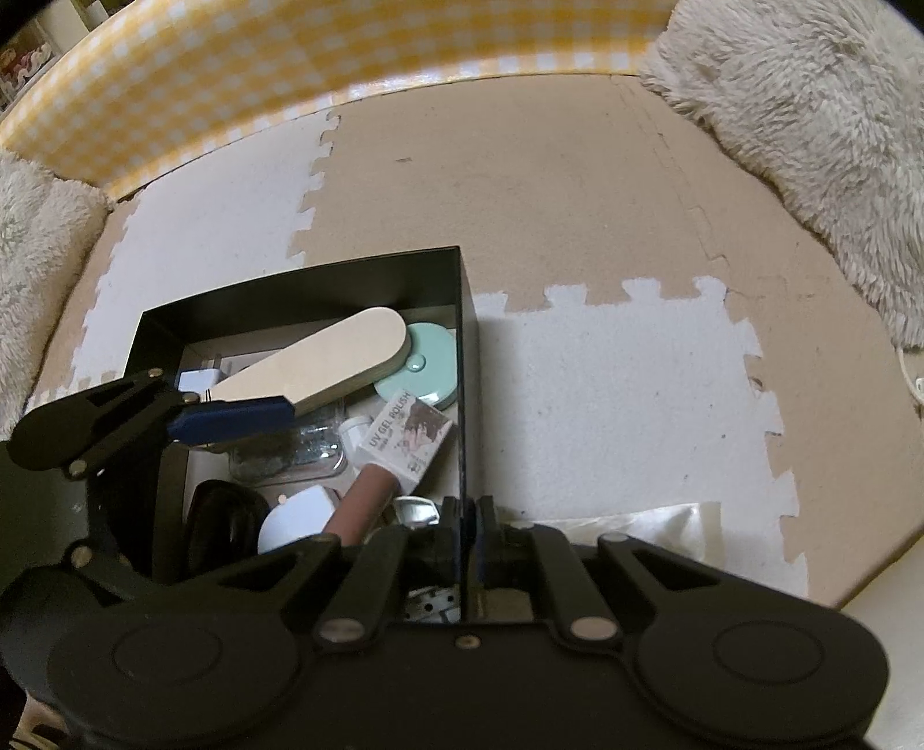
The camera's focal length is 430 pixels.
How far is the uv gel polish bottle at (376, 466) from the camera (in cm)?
18.7
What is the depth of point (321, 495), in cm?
20.0
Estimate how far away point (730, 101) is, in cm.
22.8
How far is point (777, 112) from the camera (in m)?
0.194
